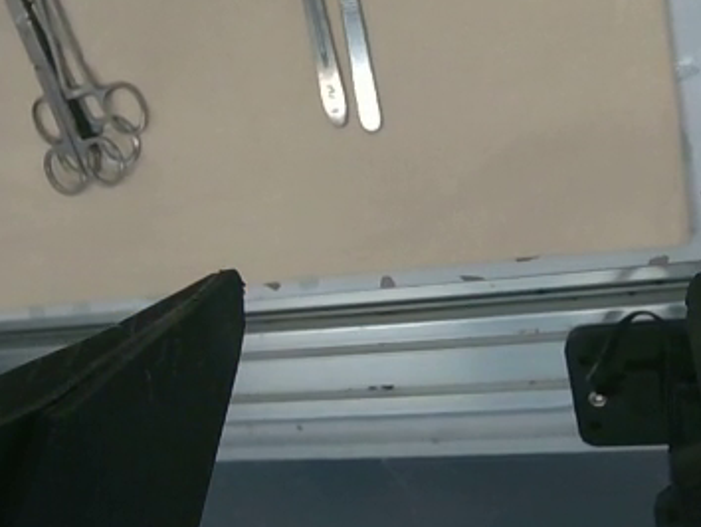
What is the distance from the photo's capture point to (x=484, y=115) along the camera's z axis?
0.36 m

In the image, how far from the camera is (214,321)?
138 mm

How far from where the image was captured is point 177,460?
0.405 ft

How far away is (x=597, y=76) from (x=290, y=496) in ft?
1.08

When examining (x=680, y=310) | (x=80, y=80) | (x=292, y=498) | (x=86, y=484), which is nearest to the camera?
(x=86, y=484)

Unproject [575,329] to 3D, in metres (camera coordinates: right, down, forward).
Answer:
(0.117, 0.035, 0.399)

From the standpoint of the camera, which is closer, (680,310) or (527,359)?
(680,310)

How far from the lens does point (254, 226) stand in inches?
17.26

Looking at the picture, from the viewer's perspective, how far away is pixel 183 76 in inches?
16.20

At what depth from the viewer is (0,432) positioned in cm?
8.1

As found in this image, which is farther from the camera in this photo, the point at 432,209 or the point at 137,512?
the point at 432,209

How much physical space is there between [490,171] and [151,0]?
19.0 centimetres

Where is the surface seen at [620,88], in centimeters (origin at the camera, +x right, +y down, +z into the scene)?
(12.2, -8.0, 33.6)

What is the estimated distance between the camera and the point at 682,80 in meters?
0.33

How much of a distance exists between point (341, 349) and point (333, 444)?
0.07 meters

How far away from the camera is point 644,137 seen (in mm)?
342

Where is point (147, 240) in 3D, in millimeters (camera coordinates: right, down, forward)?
(-114, -14, 468)

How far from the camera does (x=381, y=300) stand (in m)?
0.43

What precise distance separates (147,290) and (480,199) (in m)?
0.21

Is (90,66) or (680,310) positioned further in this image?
(90,66)

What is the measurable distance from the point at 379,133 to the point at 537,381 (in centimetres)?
16.0

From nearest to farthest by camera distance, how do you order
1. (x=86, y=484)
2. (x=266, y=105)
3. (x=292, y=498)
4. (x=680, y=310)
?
(x=86, y=484) < (x=680, y=310) < (x=266, y=105) < (x=292, y=498)

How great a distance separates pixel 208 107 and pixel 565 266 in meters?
0.20
